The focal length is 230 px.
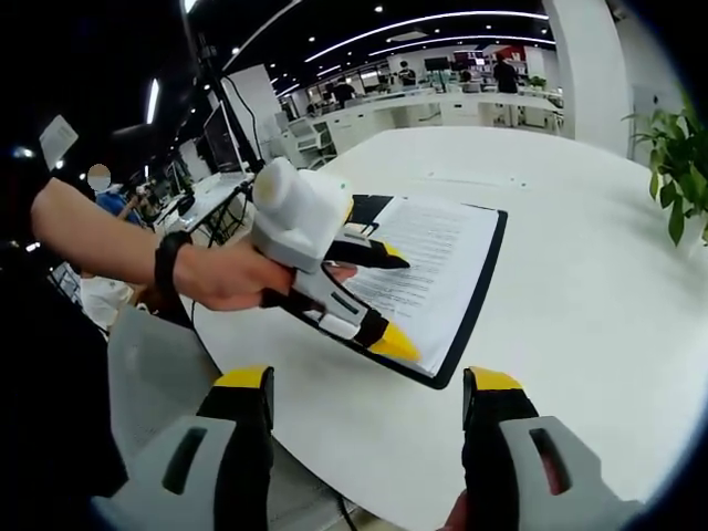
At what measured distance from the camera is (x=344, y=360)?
0.254 metres

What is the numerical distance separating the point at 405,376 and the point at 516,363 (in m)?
0.118

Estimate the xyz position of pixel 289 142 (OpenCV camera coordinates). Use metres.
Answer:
(-1.131, -1.974, 3.085)

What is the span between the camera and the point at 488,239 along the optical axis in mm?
310

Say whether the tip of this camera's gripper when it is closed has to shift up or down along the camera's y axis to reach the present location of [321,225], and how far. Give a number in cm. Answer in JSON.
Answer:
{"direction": "up", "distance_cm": 9.4}

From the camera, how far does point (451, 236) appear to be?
0.333 m

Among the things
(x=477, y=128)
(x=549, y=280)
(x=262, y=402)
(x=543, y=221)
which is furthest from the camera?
(x=477, y=128)

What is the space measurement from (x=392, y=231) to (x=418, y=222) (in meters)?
0.048

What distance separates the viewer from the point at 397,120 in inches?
102.34

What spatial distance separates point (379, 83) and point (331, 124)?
122.74 inches

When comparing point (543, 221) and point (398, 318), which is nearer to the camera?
point (398, 318)

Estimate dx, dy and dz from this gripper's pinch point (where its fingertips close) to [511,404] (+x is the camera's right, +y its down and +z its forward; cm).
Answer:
(5.0, -1.3, -6.4)

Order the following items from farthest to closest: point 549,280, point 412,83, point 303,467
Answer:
point 412,83
point 549,280
point 303,467

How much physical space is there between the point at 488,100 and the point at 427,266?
93.57 inches

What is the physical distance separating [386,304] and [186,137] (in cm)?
614.1

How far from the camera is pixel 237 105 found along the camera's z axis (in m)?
3.019

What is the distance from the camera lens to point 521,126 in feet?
9.774

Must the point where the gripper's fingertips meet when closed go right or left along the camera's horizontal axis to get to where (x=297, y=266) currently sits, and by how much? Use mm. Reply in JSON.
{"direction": "left", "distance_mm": 55}

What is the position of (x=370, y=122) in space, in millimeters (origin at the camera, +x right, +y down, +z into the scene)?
(81, -1670, 2257)

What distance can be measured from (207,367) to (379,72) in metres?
6.074

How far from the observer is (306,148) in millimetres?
2999

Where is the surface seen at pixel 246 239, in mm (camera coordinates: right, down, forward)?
(-102, -27, 186)

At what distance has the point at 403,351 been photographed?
0.201m

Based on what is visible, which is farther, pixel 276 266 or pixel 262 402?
pixel 276 266

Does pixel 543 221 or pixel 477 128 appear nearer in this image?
pixel 543 221

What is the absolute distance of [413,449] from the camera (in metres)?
0.163

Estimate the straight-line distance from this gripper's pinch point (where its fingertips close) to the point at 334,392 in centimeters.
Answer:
12.9
